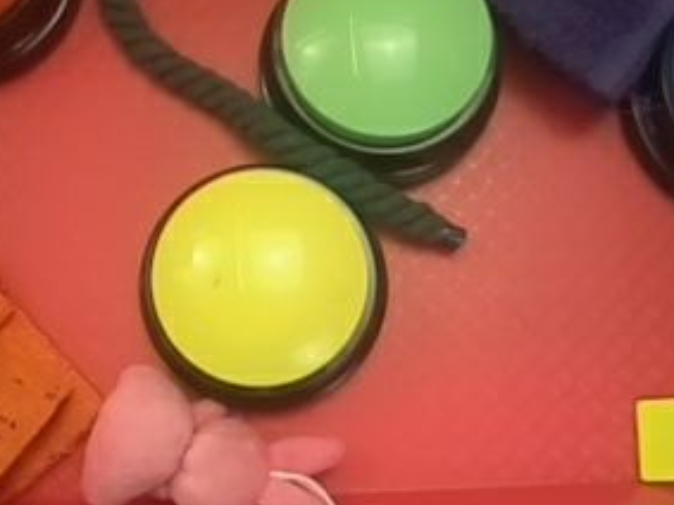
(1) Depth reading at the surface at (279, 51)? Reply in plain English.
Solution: Close to 27.7 centimetres.
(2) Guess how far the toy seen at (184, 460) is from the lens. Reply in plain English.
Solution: Roughly 24.6 centimetres from the viewpoint.
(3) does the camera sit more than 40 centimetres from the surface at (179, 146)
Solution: No.
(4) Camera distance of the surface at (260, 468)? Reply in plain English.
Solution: 25.1 centimetres.
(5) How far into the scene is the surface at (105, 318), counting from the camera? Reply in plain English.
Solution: It's 28.6 centimetres away.
